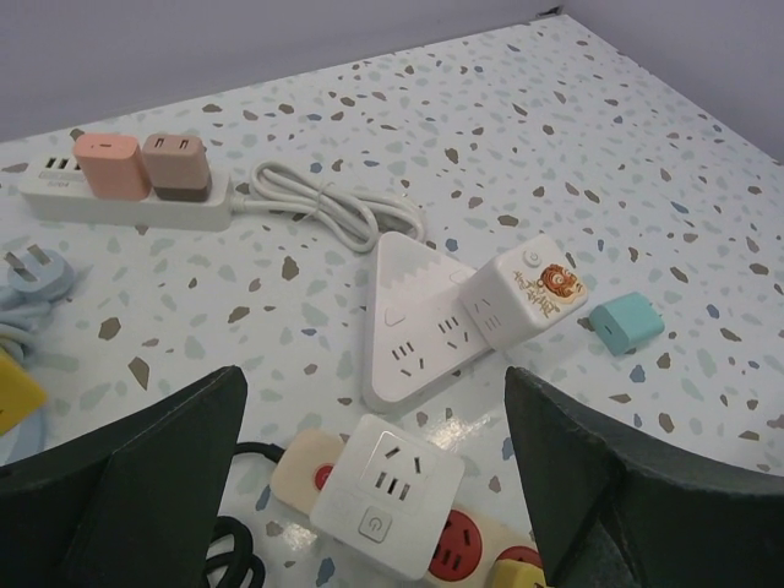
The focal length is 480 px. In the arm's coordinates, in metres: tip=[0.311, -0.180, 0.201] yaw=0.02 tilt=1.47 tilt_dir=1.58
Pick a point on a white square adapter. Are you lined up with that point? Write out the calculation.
White square adapter: at (385, 501)
Going straight down, the gripper lands at: (353, 491)
Offset right in the image ≈ 0.019 m
Offset up in the image ≈ -0.003 m
Image right, in the arm's axes = (cos(yaw), sin(yaw)) = (cos(0.02), sin(0.02)) = (1.000, 0.020)
Image up, in the arm's axes = (-sin(yaw), cos(yaw)) = (-0.020, 1.000)
Move = offset right × image right + offset up × image up = 0.019 × (1.000, 0.020) + (-0.003) × (-0.020, 1.000) = (0.019, -0.003) m
New position = tip + move = (0.311, -0.180) + (0.019, -0.003) = (0.330, -0.183) m
Distance to move = √(0.019² + (-0.003)²) = 0.019 m
Lined up (within 0.02 m)? 0.019 < 0.02, so yes
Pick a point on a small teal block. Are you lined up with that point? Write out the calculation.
Small teal block: at (625, 321)
Going straight down, the gripper lands at: (353, 491)
Offset right in the image ≈ 0.215 m
Offset up in the image ≈ 0.144 m
Image right, in the arm's axes = (cos(yaw), sin(yaw)) = (cos(0.02), sin(0.02)) = (1.000, 0.020)
Image up, in the arm's axes = (-sin(yaw), cos(yaw)) = (-0.020, 1.000)
Move = offset right × image right + offset up × image up = 0.215 × (1.000, 0.020) + 0.144 × (-0.020, 1.000) = (0.212, 0.148) m
New position = tip + move = (0.311, -0.180) + (0.212, 0.148) = (0.523, -0.032) m
Distance to move = √(0.212² + 0.148²) = 0.259 m
Lined up (within 0.02 m)? 0.259 ≥ 0.02, so no
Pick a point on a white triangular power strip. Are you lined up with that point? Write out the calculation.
White triangular power strip: at (423, 336)
Going straight down, the gripper lands at: (353, 491)
Offset right in the image ≈ 0.045 m
Offset up in the image ≈ 0.111 m
Image right, in the arm's axes = (cos(yaw), sin(yaw)) = (cos(0.02), sin(0.02)) = (1.000, 0.020)
Image up, in the arm's axes = (-sin(yaw), cos(yaw)) = (-0.020, 1.000)
Move = offset right × image right + offset up × image up = 0.045 × (1.000, 0.020) + 0.111 × (-0.020, 1.000) = (0.043, 0.112) m
New position = tip + move = (0.311, -0.180) + (0.043, 0.112) = (0.354, -0.068) m
Distance to move = √(0.043² + 0.112²) = 0.120 m
Lined up (within 0.02 m)? 0.120 ≥ 0.02, so no
